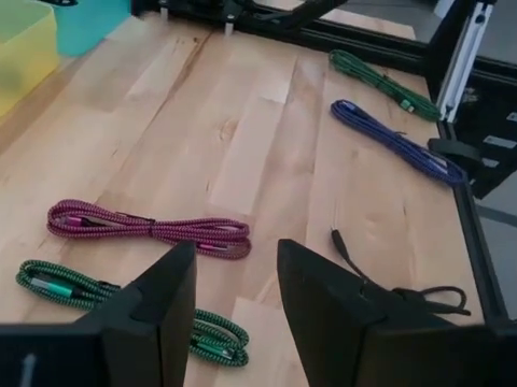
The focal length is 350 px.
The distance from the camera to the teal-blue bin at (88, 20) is 17.5 inches.
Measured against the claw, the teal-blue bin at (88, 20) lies left.
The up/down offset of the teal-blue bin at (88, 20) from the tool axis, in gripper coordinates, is 4.6 inches up.
